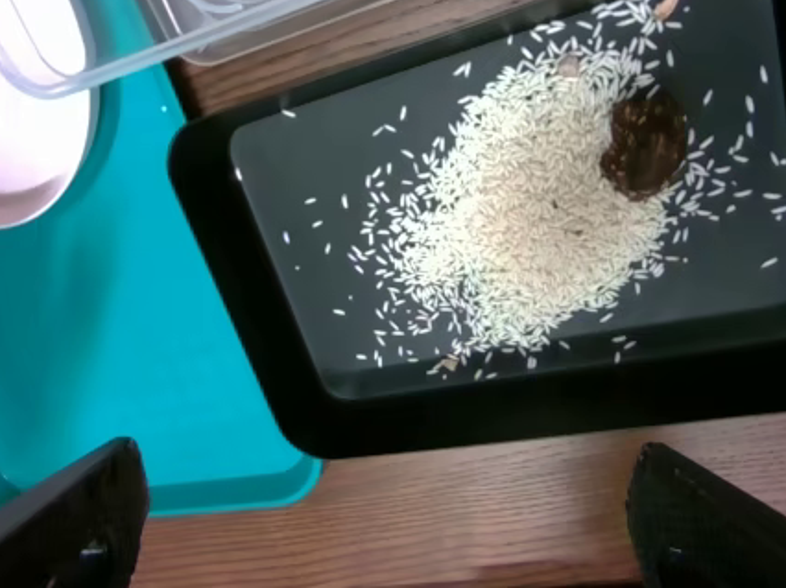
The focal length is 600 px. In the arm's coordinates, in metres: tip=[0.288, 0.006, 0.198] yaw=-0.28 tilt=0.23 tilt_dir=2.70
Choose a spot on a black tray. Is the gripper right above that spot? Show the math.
Black tray: pixel (740, 329)
Going straight down, the gripper lands at: (486, 166)
Gap right in the image ≈ 0.123 m
Gap up in the image ≈ -0.071 m
Image right, in the arm's axes = (cos(yaw), sin(yaw)) = (cos(-0.28), sin(-0.28)) = (0.961, -0.276)
Image up, in the arm's axes = (-sin(yaw), cos(yaw)) = (0.276, 0.961)
Move = gap right × image right + gap up × image up = 0.123 × (0.961, -0.276) + (-0.071) × (0.276, 0.961) = (0.099, -0.102) m
Target = tip + move = (0.288, 0.006) + (0.099, -0.102) = (0.387, -0.096) m
Distance to move = √(0.099² + (-0.102)²) = 0.142 m
Lined up (within 0.02 m)? 0.142 ≥ 0.02, so no
